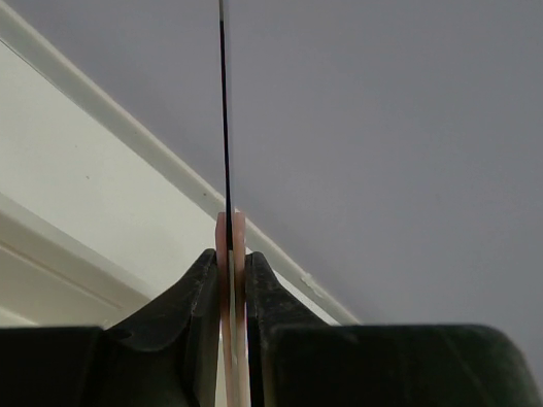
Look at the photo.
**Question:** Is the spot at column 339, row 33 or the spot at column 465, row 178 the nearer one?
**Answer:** spot at column 339, row 33

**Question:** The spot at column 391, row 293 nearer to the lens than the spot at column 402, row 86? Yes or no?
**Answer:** No.

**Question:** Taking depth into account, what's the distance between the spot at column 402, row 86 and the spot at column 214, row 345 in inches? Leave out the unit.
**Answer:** 11.1

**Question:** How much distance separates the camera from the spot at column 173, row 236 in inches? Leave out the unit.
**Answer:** 11.8

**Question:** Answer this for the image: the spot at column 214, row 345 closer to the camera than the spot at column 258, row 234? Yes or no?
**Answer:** Yes.

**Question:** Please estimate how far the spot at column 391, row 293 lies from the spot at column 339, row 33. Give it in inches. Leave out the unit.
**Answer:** 14.2

